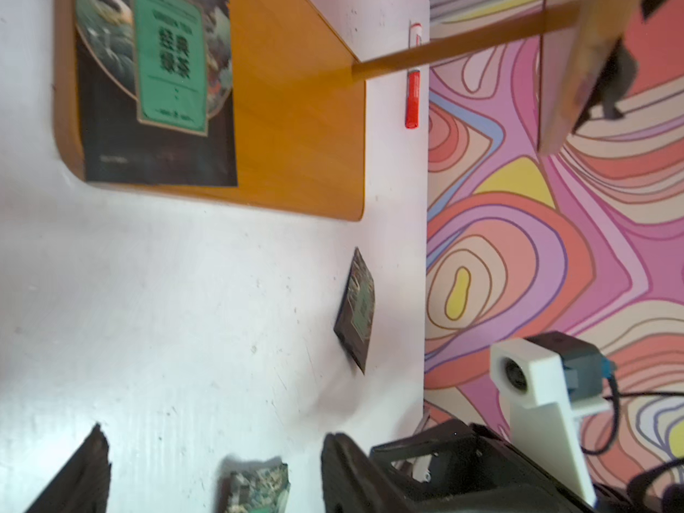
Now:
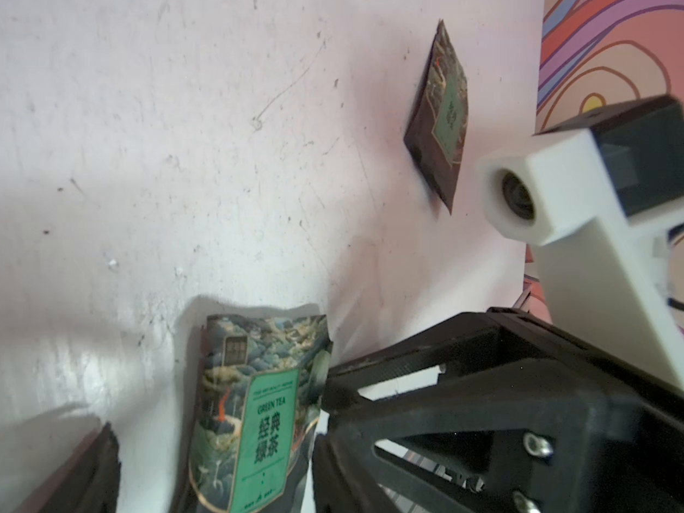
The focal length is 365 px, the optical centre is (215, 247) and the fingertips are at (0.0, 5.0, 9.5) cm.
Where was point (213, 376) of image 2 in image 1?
[231, 511]
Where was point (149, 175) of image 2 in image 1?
[201, 396]
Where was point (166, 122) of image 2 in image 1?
[211, 363]
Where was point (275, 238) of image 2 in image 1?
[258, 415]
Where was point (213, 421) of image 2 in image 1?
out of view
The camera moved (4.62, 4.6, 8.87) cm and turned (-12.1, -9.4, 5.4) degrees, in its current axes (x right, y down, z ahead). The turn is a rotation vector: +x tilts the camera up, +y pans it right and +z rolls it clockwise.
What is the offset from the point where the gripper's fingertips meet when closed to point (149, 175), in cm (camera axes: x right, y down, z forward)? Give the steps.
In image 1: (201, 396)
Lens distortion: small, but non-square pixels can throw off triangulation
Depth ≈ 9.8 cm
Right of the camera = (x − centre x) × depth ÷ focal length = (149 − 215) × 9.8 ÷ 365 = -1.8 cm
Down from the camera = (y − centre y) × depth ÷ focal length = (175 − 247) × 9.8 ÷ 365 = -1.9 cm
Offset = (right, down, depth) − fingertips = (-1.8, -1.9, 9.8) − (0.0, 5.0, 9.5) = (-1.8, -6.9, 0.3) cm
Between the fingers? no
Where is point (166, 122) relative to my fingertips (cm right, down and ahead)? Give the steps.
In image 1: (211, 363)
Lens distortion: small, but non-square pixels can throw off triangulation
Depth ≈ 10.0 cm
Right of the camera ≈ -1.3 cm
Down from the camera ≈ -3.2 cm
Offset = (right, down, depth) − fingertips = (-1.3, -3.2, 10.0) − (0.0, 5.0, 9.5) = (-1.3, -8.2, 0.5) cm
Between the fingers? no
